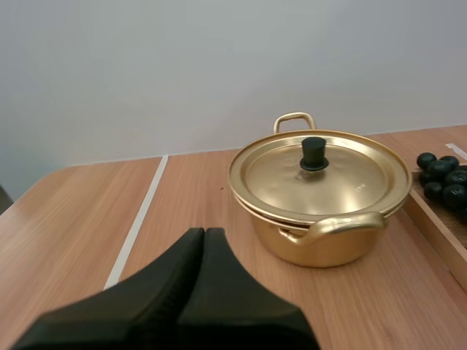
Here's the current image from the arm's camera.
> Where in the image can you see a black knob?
(314, 154)
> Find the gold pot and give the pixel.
(320, 197)
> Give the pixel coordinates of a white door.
This image doesn't seem to have a white door in it.
